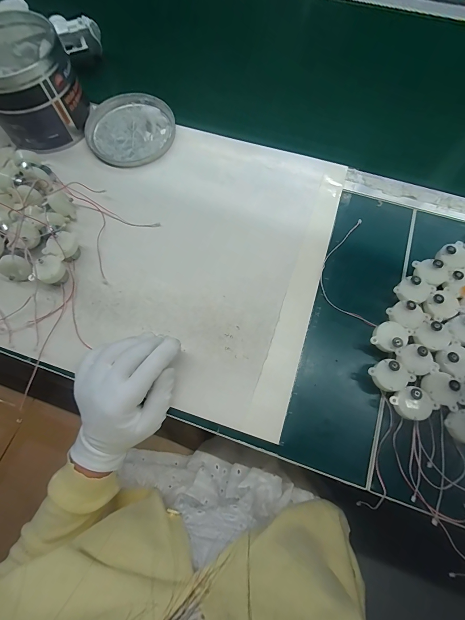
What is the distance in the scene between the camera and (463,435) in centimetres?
27.9

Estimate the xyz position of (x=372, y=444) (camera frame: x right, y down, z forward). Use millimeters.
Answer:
(144, 138, 297)

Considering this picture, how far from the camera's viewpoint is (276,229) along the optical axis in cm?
38.1

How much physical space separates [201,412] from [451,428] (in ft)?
0.811

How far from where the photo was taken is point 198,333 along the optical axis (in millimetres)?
336

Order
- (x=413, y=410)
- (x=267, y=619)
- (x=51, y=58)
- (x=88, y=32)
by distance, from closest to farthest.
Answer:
(x=267, y=619)
(x=413, y=410)
(x=51, y=58)
(x=88, y=32)

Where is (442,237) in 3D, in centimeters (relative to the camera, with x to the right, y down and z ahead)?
(27.2, -9.4, 37.5)

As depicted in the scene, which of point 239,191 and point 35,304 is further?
point 239,191

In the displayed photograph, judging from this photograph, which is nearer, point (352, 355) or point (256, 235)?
point (352, 355)

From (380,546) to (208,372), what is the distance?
860mm

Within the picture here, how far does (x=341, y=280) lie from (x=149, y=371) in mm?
248

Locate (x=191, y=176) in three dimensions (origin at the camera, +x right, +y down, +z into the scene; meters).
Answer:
(-0.058, -0.186, 0.406)

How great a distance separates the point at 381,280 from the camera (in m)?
0.360

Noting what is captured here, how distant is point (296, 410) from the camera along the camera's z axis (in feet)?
1.016

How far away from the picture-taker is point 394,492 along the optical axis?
281 mm

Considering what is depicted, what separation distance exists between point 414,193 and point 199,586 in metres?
0.487

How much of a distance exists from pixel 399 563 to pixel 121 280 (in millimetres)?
964

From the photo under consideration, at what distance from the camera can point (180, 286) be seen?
36.0 centimetres

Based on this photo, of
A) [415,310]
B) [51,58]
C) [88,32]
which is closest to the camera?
[415,310]

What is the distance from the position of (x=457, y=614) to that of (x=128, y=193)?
1.035 metres

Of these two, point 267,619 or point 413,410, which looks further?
point 413,410

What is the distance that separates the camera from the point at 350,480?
11.36 inches

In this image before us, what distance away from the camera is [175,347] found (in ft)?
0.980
